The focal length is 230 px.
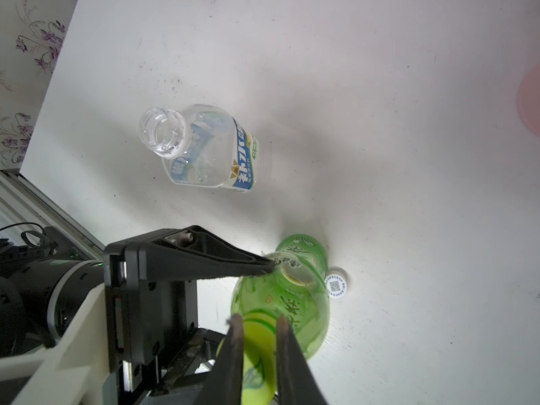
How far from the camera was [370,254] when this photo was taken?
29.4 centimetres

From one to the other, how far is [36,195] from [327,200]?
1.876 ft

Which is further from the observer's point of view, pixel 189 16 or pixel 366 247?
pixel 189 16

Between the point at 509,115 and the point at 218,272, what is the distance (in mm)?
343

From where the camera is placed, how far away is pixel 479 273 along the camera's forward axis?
0.27 metres

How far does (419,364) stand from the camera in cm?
28.2

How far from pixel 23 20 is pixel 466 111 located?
0.78 meters

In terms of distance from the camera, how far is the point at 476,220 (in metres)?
0.27

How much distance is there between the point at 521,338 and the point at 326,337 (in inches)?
7.96

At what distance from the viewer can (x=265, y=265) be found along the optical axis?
0.481 ft

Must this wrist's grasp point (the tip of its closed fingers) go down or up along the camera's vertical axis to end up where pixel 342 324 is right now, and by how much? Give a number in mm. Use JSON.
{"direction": "down", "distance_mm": 98}

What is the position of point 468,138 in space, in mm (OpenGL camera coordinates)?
(225, 68, -271)

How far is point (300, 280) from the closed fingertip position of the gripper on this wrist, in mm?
58

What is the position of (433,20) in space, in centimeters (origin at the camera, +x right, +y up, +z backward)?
(19.3, 20.2, -28.0)

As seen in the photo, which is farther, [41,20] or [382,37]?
[41,20]

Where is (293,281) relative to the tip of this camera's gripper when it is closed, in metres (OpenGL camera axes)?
(0.020, 0.003, -0.050)

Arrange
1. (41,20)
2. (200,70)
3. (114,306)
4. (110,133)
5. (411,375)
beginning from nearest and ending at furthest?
(114,306)
(411,375)
(200,70)
(110,133)
(41,20)

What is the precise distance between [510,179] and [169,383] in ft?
1.22

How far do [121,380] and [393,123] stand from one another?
347 millimetres

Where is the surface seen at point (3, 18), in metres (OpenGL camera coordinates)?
(-0.512, 0.329, -0.404)

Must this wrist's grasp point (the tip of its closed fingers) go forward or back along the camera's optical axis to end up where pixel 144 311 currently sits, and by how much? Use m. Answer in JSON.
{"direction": "forward", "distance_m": 0.040}

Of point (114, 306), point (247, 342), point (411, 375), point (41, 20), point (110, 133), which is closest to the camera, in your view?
point (247, 342)

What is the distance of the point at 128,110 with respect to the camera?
381mm

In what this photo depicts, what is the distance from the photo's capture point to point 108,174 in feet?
1.28

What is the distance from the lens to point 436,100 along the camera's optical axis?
0.28m

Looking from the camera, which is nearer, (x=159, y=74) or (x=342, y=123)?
(x=342, y=123)

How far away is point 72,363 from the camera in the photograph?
9.7cm
